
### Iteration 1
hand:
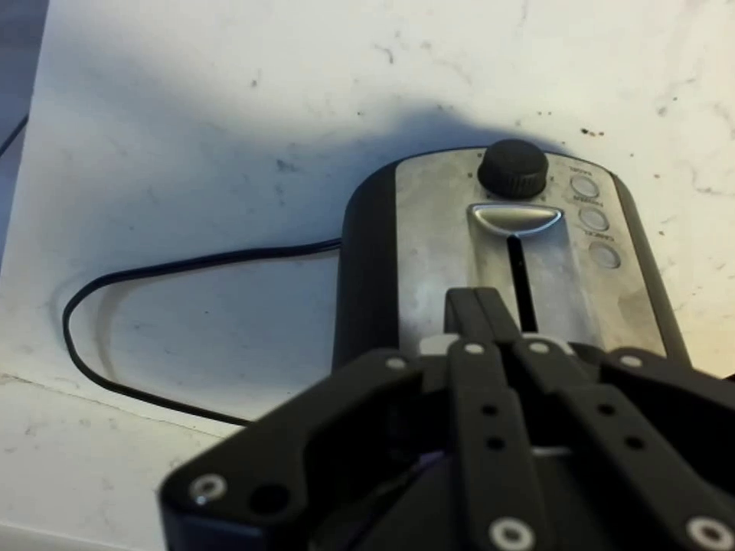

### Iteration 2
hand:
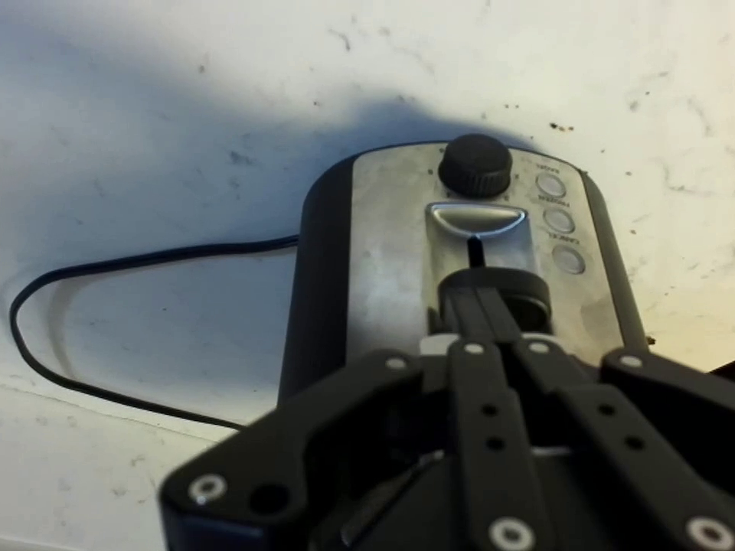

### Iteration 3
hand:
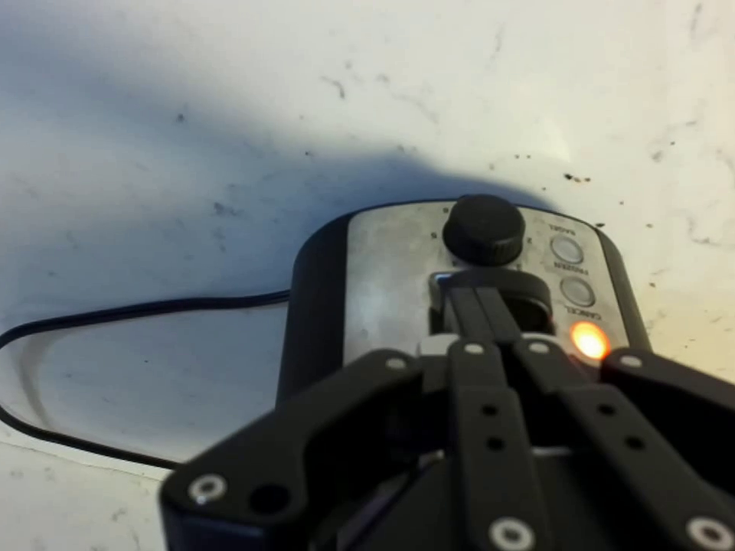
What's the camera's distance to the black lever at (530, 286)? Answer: approximately 19.0 cm
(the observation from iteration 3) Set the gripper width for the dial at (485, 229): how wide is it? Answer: approximately 2.8 cm
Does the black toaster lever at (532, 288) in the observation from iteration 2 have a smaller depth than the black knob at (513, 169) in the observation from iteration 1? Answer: yes
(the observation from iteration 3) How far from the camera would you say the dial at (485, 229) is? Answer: approximately 19.2 cm
